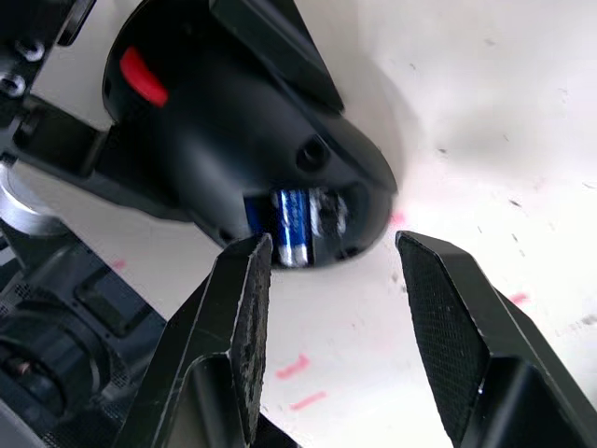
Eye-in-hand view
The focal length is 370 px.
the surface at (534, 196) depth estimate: 4.9 in
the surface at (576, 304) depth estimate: 5.4 in
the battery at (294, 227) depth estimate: 4.8 in
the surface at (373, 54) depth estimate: 4.6 in
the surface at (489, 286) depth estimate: 2.6 in
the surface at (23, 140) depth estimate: 3.8 in
